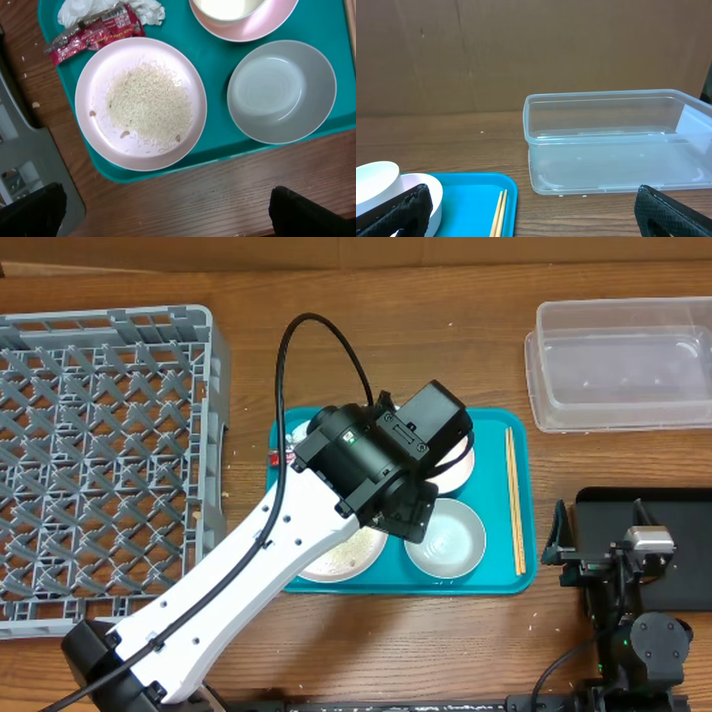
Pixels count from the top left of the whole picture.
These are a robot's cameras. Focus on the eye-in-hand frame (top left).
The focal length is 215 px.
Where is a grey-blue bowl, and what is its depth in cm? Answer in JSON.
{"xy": [281, 91], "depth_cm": 28.5}
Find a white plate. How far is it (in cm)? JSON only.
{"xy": [103, 139], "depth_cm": 32.7}
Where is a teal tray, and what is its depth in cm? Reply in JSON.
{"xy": [217, 62], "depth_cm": 29.1}
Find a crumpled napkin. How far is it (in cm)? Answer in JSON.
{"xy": [149, 12], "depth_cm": 27.3}
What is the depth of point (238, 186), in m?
0.326
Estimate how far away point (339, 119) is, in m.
0.281
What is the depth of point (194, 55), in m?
0.293
